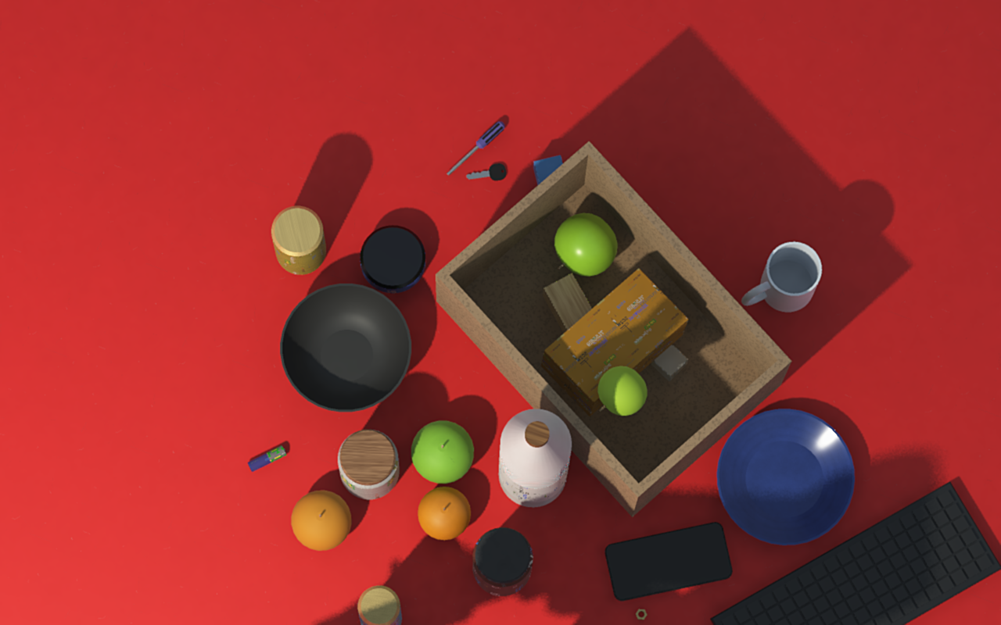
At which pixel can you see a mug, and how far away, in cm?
[787, 278], 505.4 cm

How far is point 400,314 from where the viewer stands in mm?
4985

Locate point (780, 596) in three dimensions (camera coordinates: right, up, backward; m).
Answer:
(0.359, -0.364, -4.958)

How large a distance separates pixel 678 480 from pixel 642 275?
27.3 cm

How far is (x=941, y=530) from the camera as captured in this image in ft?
16.329

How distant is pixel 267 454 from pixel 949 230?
36.94 inches

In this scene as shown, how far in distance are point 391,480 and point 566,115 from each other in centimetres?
55.3

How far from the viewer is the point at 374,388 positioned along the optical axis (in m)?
5.008

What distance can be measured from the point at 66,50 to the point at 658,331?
876 millimetres

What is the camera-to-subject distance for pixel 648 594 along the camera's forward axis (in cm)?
496.7

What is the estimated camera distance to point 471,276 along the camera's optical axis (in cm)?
501.1

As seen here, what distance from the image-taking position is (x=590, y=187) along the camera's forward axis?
5.061 meters

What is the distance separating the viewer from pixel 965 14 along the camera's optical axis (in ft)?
16.834

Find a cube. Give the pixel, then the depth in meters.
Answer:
(670,362), 4.998 meters

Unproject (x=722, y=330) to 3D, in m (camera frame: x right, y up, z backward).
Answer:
(0.288, -0.024, -5.017)

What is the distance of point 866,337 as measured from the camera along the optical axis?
5.043 metres
